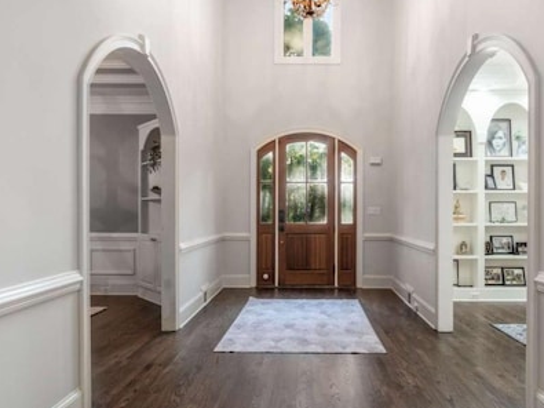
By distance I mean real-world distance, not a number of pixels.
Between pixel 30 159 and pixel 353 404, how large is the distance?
2252mm

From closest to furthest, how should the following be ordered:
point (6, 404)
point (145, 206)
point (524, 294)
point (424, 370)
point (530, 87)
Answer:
point (6, 404) < point (530, 87) < point (424, 370) < point (524, 294) < point (145, 206)

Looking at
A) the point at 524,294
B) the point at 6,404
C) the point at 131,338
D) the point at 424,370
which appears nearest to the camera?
the point at 6,404

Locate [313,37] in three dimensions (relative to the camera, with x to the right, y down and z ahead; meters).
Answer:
(0.67, -2.59, 6.51)

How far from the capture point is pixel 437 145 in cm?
403

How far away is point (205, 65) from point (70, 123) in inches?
130

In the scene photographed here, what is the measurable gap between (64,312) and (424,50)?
4316 mm

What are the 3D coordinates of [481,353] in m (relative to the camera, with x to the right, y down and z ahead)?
(1.78, 1.27, 3.32)

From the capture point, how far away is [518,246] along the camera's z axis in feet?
17.3

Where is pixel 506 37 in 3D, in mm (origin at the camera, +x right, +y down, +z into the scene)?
(1529, -1079, 2599)

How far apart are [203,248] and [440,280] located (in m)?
2.86

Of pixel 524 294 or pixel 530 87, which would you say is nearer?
pixel 530 87

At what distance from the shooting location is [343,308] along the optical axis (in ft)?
16.5

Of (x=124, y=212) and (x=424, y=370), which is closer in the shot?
(x=424, y=370)

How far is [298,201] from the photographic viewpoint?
6.46m

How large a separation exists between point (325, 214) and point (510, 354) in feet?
11.5

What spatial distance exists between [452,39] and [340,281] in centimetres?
383

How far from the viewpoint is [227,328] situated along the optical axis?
427cm

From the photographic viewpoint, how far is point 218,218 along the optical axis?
20.4 feet

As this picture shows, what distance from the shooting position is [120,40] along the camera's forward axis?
9.78 feet

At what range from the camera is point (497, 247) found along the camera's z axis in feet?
17.3

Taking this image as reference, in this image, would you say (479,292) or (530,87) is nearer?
(530,87)

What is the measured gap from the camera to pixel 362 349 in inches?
138
